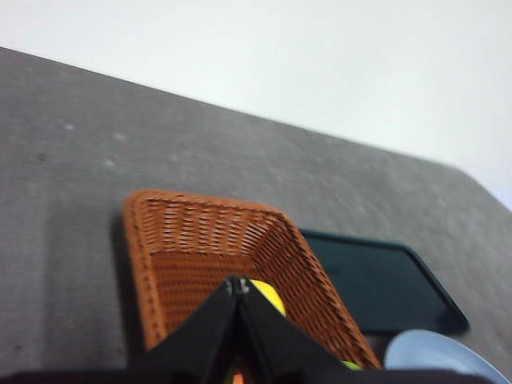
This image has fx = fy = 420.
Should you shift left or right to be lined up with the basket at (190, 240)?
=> From what I can see, left.
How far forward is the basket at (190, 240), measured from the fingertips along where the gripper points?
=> 28.5 cm along the approach axis.
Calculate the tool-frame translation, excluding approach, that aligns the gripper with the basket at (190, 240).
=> Shift 5.0 cm left and 11.8 cm down.
